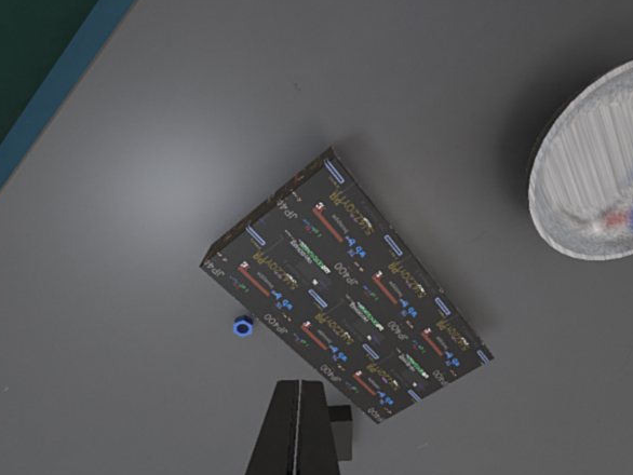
Q1. what is distance of the bowl at x=603, y=165 to the camera
A1. 0.205 m

Q2. Distance of the box at x=346, y=292 from the lens?
A2. 0.205 m

Q3. Checking: how far is the nut at x=243, y=329 from my camera right now?
A3. 0.248 m

Q4. What's the camera depth reading for the block at x=341, y=430?
A4. 0.278 m

Q5. Which is nearest the camera out of the surface at x=489, y=379 and the surface at x=621, y=224?
A5. the surface at x=621, y=224

Q6. Please identify which of the surface at x=508, y=220 and the surface at x=340, y=444 is nearest the camera.
A6. the surface at x=508, y=220

Q7. In terms of distance from the camera, by what margin does the surface at x=512, y=459 exceed the surface at x=122, y=43?
A7. 0.152 m

Q8. What is the depth value of the surface at x=161, y=70?
A8. 0.180 m

